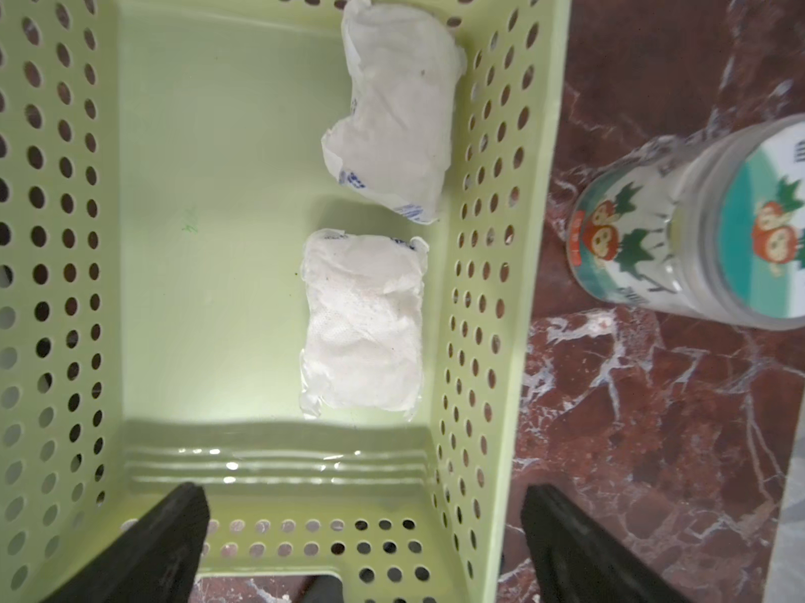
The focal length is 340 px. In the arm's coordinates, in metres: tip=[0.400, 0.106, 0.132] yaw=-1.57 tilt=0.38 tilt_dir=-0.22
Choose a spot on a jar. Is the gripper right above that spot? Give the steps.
Jar: at (718, 231)
Where the gripper would land: (352, 387)
Offset right in the picture ≈ 0.147 m
Offset up in the picture ≈ 0.074 m
Picture right, in the arm's axes = (cos(yaw), sin(yaw)) = (cos(-1.57), sin(-1.57)) = (0.001, -1.000)
Picture up, in the arm's axes = (-sin(yaw), cos(yaw)) = (1.000, 0.001)
Move = offset right × picture right + offset up × picture up = 0.147 × (0.001, -1.000) + 0.074 × (1.000, 0.001) = (0.074, -0.147) m
Target = tip + move = (0.400, 0.106) + (0.074, -0.147) = (0.474, -0.041) m
Length of the move = √(0.074² + (-0.147)²) = 0.165 m
Lined up (within 0.02 m)? 0.165 ≥ 0.02, so no
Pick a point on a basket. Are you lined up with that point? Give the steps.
Basket: at (141, 189)
Where the gripper would land: (352, 387)
Offset right in the picture ≈ -0.117 m
Offset up in the picture ≈ 0.100 m
Picture right, in the arm's axes = (cos(yaw), sin(yaw)) = (cos(-1.57), sin(-1.57)) = (0.001, -1.000)
Picture up, in the arm's axes = (-sin(yaw), cos(yaw)) = (1.000, 0.001)
Move = offset right × picture right + offset up × picture up = -0.117 × (0.001, -1.000) + 0.100 × (1.000, 0.001) = (0.100, 0.117) m
Target = tip + move = (0.400, 0.106) + (0.100, 0.117) = (0.500, 0.223) m
Length of the move = √(0.100² + 0.117²) = 0.154 m
Lined up (within 0.02 m)? 0.154 ≥ 0.02, so no
